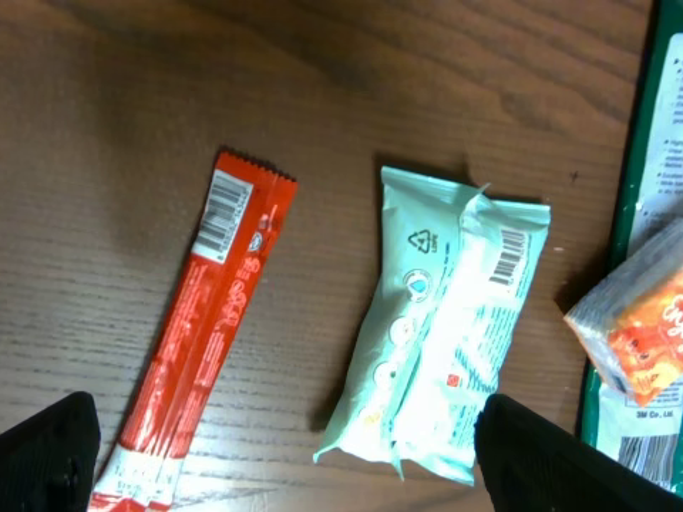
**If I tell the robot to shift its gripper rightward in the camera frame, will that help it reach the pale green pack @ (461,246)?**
yes

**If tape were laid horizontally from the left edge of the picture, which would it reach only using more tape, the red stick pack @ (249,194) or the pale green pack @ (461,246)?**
the pale green pack

